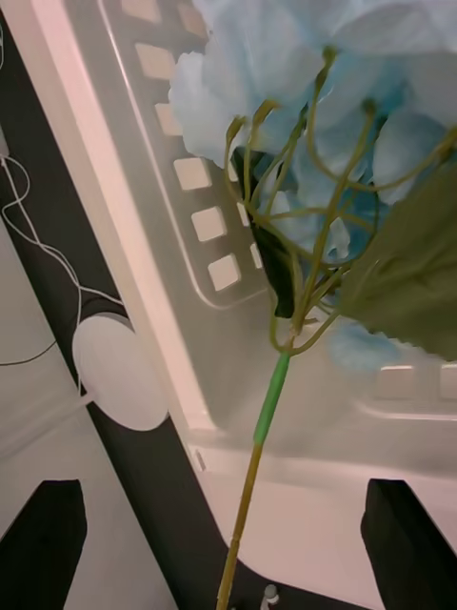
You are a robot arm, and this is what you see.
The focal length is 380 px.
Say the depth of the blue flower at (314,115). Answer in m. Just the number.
0.114
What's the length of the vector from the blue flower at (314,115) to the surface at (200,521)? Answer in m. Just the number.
1.906
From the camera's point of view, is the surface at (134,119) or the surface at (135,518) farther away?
surface at (135,518)
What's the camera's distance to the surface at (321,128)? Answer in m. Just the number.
0.119
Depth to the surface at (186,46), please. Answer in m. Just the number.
0.184
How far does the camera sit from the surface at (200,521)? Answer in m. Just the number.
1.698
